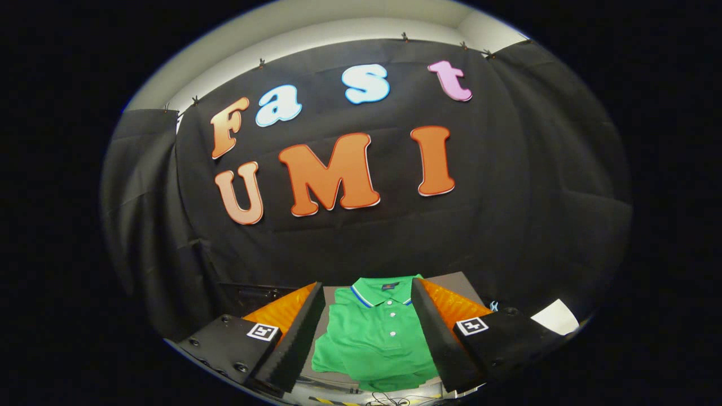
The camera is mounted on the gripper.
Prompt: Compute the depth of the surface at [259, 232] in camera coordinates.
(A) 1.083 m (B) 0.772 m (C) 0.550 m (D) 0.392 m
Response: B

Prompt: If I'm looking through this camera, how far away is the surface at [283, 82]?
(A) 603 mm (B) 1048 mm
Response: A

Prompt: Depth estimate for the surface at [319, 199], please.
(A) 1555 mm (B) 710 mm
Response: B

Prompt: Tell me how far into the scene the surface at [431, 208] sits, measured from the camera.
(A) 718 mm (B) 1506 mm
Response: A

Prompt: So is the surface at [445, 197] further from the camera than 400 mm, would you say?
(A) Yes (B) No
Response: A

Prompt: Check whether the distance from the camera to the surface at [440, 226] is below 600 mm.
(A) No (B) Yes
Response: A

